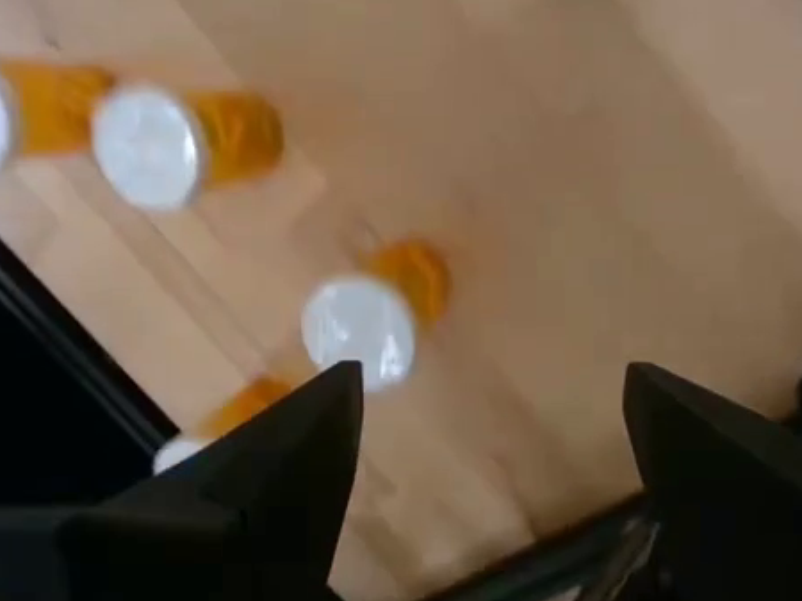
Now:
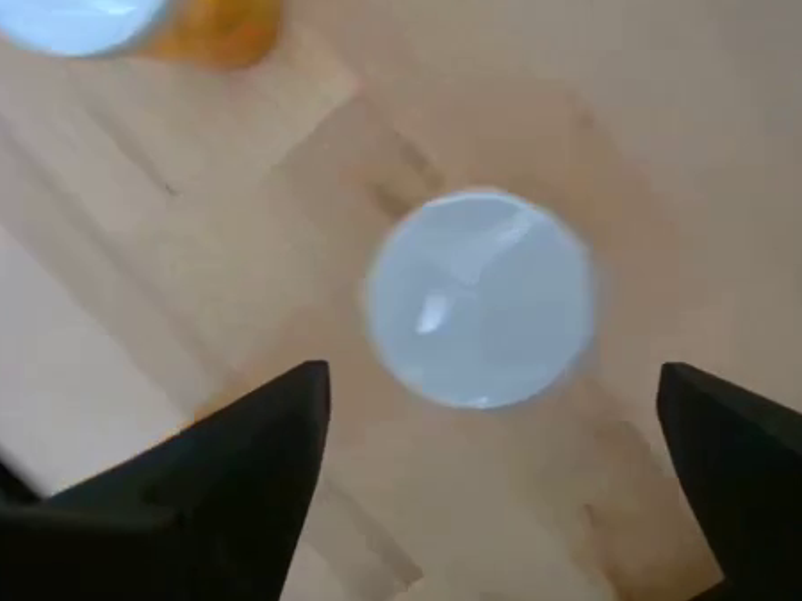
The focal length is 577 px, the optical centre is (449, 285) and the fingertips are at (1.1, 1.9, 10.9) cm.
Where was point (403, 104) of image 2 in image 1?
[355, 192]
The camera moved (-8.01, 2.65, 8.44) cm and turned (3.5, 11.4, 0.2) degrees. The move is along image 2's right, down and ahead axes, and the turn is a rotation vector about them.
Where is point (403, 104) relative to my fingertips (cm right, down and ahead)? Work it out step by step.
Same point in image 1: (355, 192)
Lens distortion: small
Without the rotation = (355, 192) rotated by (-3.5, -11.4, -0.2) degrees = (233, 224)
Disparity in x = 233 - 403 = -170 px
Pixels from centre = 233 - 449 = -216 px
Depth = (focal length × move right - pixels from centre × move ahead) / disparity = (577 × (-8.01) - (-216) × 8.44) / (-170) = (-4621.77 - (-1823.04)) / (-170) = -2798.73 / (-170) = 16.5 cm
Right of the camera = (x - centre x) × depth / focal length = (403 - 449) × 16.5 / 577 = -1.3 cm
Down from the camera = (y - centre y) × depth / focal length = (104 - 285) × 16.5 / 577 = -5.2 cm
Offset = (right, down, depth) - fingertips = (-1.3, -5.2, 16.5) - (1.1, 1.9, 10.9) = (-2.4, -7.1, 5.6) cm
Is that point where the fingertips would close? no
